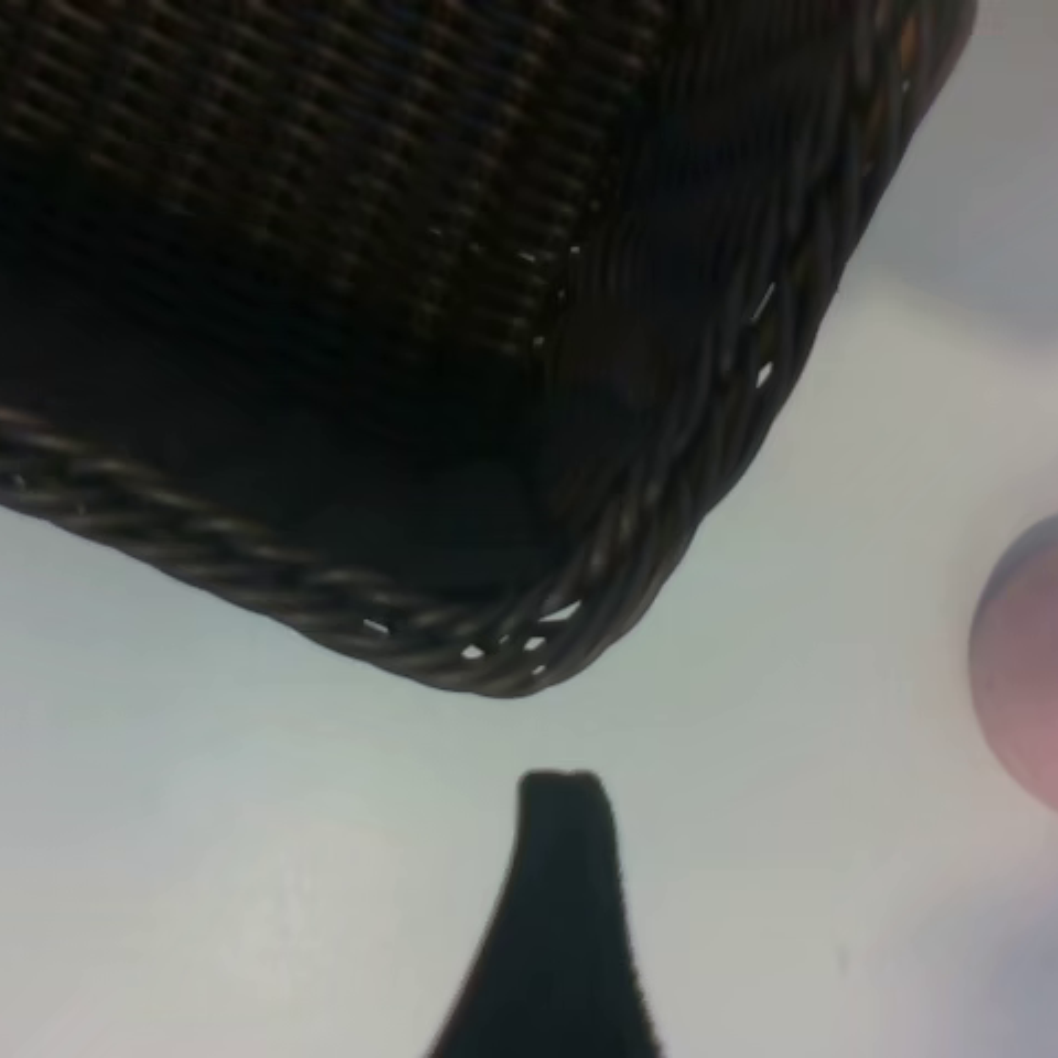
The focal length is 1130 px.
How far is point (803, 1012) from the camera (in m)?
0.22
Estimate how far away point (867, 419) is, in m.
0.22
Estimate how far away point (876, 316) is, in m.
0.22
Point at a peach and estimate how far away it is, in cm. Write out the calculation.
Pixel: (1052, 686)
Edges: (1040, 523), (1040, 799)
Size in pixels = 799 - 523 = 276 px
Real size ≈ 5.2 cm
Depth = focal length · real size / size in pixels = 1130 · 5.2 / 276 = 21.3 cm
